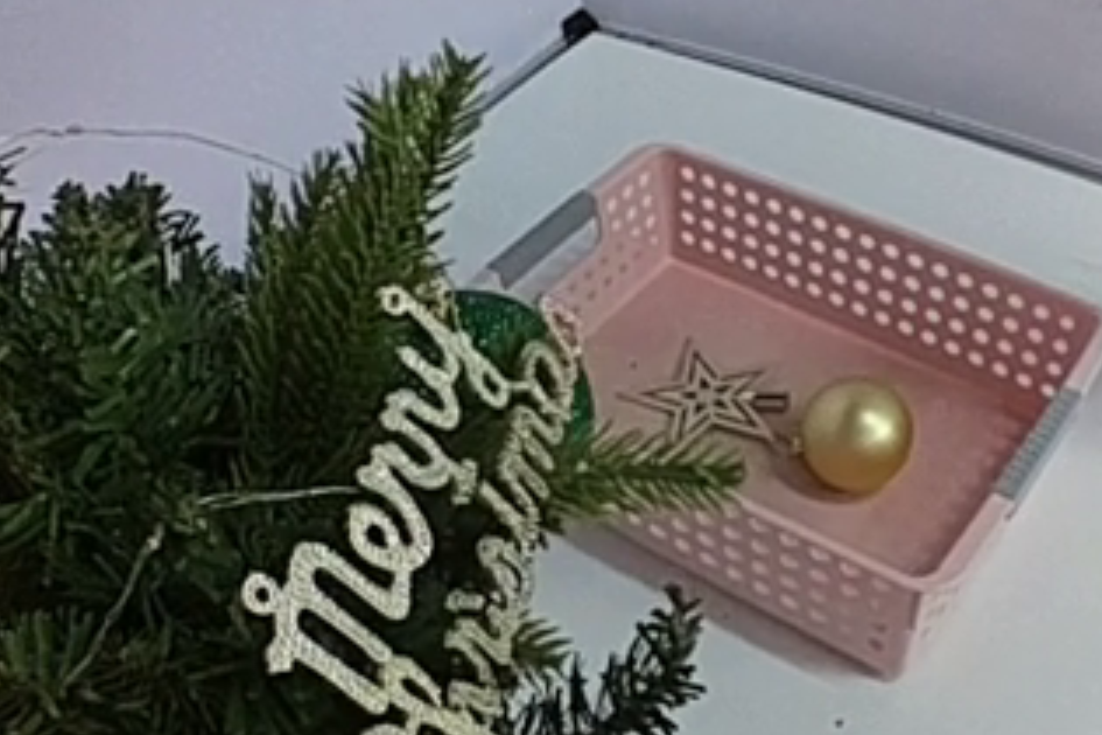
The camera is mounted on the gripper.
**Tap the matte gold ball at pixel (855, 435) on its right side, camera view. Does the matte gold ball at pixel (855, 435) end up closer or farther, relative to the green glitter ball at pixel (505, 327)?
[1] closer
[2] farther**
[1] closer

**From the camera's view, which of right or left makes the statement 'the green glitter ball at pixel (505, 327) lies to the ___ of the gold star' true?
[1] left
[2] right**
[1] left

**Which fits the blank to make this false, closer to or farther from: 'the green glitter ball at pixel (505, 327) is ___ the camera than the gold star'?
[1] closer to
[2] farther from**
[2] farther from

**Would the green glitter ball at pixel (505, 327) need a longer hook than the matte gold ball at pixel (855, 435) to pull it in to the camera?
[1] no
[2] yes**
[1] no

